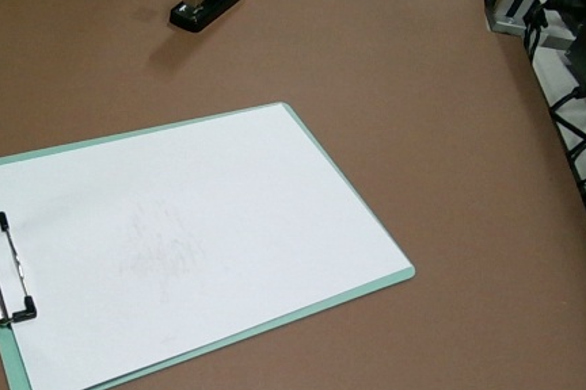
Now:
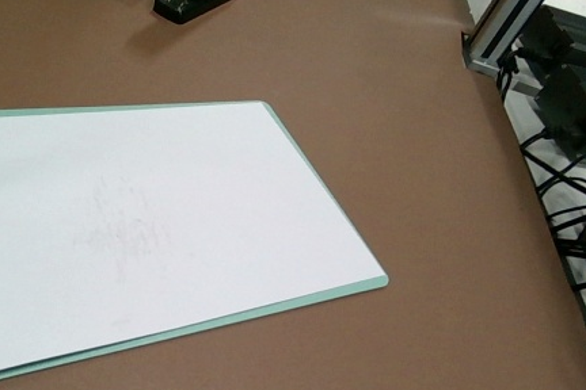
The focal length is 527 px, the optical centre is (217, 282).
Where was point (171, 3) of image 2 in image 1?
[186, 13]
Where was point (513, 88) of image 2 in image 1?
[542, 44]
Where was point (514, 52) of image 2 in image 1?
[543, 4]
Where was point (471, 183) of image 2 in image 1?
[497, 158]
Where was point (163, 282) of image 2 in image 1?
[203, 298]
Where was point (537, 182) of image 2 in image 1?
[569, 146]
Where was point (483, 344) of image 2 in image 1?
[511, 325]
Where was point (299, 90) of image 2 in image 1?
[317, 84]
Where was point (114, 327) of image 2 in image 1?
[163, 345]
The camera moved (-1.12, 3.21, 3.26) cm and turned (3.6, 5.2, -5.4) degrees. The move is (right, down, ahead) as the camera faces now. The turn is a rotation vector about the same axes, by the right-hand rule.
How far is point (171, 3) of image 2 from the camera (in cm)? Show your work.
In image 1: (186, 13)
Lens distortion: small
Without the rotation = (186, 13) rotated by (-3.6, -5.2, 5.4) degrees = (163, 48)
Parallax in y = 48 - 3 = 45 px
Pixels from centre = 48 - 282 = -234 px
Depth = (focal length * move down - pixels from centre * move ahead) / parallax = (527 * 3.21 - (-234) * 3.26) / 45 = (1691.67 - (-762.84)) / 45 = 2454.51 / 45 = 54.5 cm
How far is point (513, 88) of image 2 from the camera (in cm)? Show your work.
In image 1: (542, 44)
Lens distortion: small
Without the rotation = (542, 44) rotated by (-3.6, -5.2, 5.4) degrees = (490, 120)
Parallax in y = 120 - 88 = 32 px
Pixels from centre = 120 - 282 = -162 px
Depth = (focal length * move down - pixels from centre * move ahead) / parallax = (527 * 3.21 - (-162) * 3.26) / 32 = (1691.67 - (-528.12)) / 32 = 2219.79 / 32 = 69.4 cm
